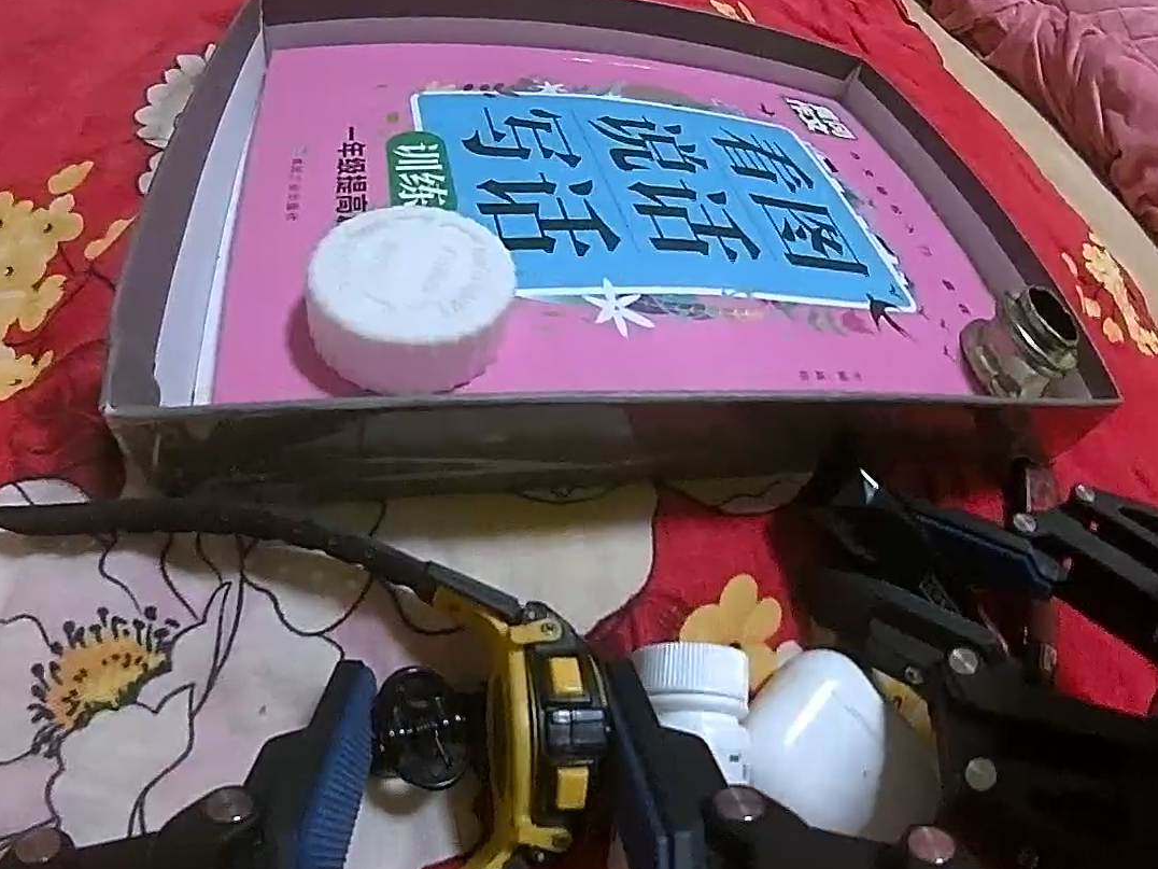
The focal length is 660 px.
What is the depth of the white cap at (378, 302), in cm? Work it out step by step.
Real size ≈ 4.7 cm
Edges: (305, 302), (513, 302)
Size in the image = 513 − 305 = 208 px
Depth = focal length × real size ÷ size in the image = 660 × 4.7 ÷ 208 = 14.9 cm
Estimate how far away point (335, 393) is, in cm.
14.7
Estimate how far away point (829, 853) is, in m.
0.07
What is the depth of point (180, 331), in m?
0.14
